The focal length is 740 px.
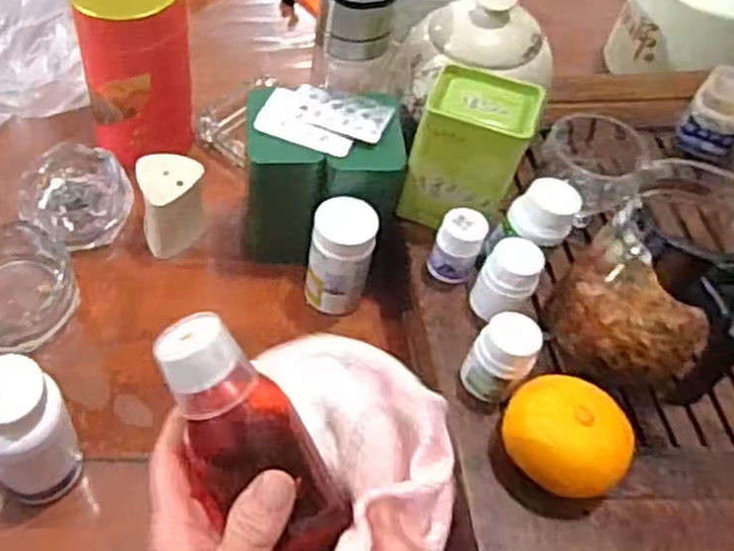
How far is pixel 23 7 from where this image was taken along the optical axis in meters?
0.705

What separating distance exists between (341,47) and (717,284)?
0.315 meters

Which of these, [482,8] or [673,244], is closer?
[673,244]

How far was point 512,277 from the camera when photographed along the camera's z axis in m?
0.564

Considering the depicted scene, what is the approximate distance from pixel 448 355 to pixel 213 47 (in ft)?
1.681

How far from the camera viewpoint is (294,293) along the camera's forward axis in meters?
0.681

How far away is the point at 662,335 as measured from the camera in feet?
1.880

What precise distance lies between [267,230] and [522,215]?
0.205m

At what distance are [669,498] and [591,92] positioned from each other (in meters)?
0.373

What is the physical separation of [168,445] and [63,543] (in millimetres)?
257

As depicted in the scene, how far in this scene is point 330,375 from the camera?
406 mm

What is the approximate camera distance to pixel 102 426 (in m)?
0.586

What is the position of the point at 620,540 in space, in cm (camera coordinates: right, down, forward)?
(14.3, 15.8, 53.1)

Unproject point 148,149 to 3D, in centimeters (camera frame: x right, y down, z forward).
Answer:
(-21.7, -12.5, 69.7)

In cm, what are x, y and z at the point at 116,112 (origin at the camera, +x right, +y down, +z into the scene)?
(-24.3, -15.8, 67.5)

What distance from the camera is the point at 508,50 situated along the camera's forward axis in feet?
2.045

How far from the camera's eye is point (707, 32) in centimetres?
78.9

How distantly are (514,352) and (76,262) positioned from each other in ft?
1.303

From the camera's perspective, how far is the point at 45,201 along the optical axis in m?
0.678
